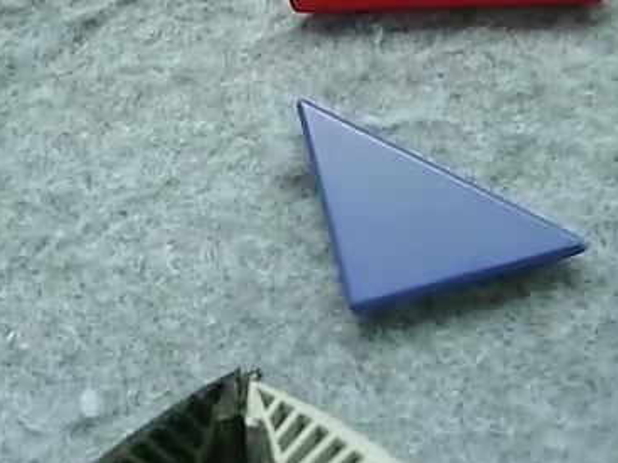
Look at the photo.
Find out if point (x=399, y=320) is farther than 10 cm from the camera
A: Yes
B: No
A
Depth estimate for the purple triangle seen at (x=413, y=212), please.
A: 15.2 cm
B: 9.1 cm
A
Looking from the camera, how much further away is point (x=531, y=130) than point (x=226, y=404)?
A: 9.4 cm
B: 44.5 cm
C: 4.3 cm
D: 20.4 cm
C
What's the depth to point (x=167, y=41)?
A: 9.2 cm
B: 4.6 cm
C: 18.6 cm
C
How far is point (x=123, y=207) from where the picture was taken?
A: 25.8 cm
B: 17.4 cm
B
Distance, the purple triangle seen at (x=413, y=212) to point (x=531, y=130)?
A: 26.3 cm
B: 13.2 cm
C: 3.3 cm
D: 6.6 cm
C
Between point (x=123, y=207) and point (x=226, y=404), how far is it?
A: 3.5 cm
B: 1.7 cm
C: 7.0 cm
C
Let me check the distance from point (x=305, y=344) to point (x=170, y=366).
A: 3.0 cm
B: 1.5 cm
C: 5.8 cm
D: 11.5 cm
A
